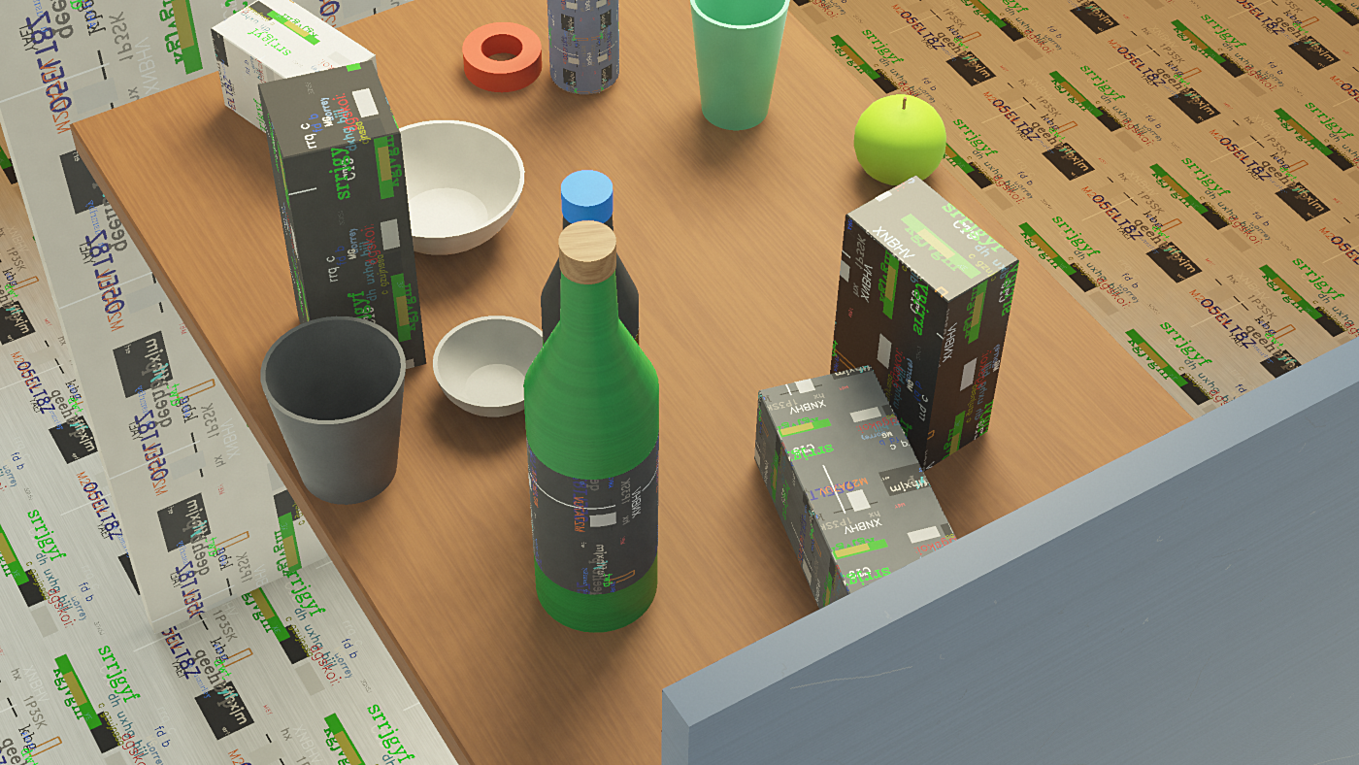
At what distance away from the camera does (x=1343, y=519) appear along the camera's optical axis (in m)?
1.059

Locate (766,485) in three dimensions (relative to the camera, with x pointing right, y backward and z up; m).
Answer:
(0.056, -1.408, -0.067)

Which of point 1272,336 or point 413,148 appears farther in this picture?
point 1272,336

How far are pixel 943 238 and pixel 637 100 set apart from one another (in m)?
0.397

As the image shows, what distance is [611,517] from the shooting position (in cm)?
124.8

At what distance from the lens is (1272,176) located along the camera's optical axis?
9.715ft

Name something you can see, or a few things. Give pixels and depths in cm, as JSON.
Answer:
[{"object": "cup", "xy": [334, 388], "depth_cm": 140.7}]

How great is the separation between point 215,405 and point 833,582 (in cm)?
111.0

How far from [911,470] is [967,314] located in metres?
0.101

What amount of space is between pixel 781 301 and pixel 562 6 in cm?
27.9

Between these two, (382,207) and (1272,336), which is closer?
(382,207)

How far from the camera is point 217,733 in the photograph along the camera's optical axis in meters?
2.361

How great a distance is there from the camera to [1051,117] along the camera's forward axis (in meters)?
3.033

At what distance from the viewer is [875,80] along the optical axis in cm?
308.1

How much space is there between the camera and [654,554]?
1316mm

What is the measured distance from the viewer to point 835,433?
53.11 inches

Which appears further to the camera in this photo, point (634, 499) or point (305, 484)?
point (305, 484)

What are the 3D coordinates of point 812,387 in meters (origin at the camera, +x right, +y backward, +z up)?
(0.084, -1.373, -0.003)
